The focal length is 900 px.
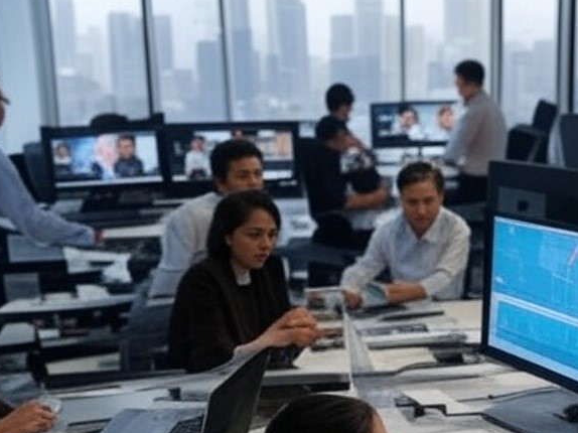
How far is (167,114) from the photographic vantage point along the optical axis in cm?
848

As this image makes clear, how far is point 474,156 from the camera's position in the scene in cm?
612

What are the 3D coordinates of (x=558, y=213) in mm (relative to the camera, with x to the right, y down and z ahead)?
(728, -7, 2370)

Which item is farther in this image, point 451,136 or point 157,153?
point 451,136

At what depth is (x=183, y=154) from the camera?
5293mm

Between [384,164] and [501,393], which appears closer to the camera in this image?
[501,393]

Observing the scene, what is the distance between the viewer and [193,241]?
3450mm

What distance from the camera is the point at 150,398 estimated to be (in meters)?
2.27

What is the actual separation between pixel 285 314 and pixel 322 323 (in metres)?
0.23

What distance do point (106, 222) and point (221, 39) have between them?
3834 millimetres

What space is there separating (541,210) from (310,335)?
28.6 inches

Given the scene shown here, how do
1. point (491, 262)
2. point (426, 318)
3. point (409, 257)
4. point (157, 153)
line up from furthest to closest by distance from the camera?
point (157, 153) → point (409, 257) → point (426, 318) → point (491, 262)

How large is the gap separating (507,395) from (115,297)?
237cm

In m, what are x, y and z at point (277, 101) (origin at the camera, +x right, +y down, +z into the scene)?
(-0.10, -1.07, 8.38)

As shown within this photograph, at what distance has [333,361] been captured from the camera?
241 centimetres

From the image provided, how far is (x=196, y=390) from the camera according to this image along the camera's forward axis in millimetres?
2287

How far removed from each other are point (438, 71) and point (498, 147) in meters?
2.33

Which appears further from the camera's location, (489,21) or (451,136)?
(489,21)

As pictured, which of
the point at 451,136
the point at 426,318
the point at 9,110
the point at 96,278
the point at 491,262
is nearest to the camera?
the point at 491,262

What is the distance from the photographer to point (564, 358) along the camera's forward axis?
1928 mm

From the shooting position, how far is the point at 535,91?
8.31m

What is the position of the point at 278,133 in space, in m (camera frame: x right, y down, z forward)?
(-0.06, -0.49, 5.30)

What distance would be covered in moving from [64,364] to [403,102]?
13.1 feet
